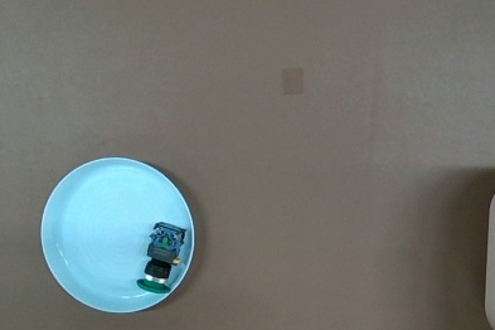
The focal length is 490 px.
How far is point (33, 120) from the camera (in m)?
0.588
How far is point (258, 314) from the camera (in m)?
0.589
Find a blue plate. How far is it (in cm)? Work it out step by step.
Location: (85, 237)
Opposite edges: (40, 235), (194, 235)
Size in pixels = 194 - 40 = 154 px
Real size ≈ 18.4 cm
Depth = focal length × real size / size in pixels = 490 × 18.4 / 154 = 58.5 cm
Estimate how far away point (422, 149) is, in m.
0.561
